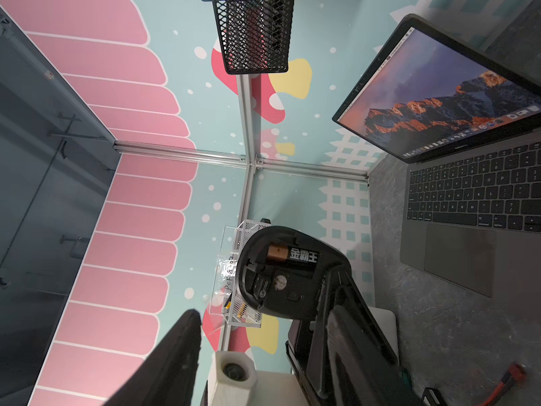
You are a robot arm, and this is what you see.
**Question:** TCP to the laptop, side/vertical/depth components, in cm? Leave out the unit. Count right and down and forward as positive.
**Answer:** +33.8, -0.8, +28.3

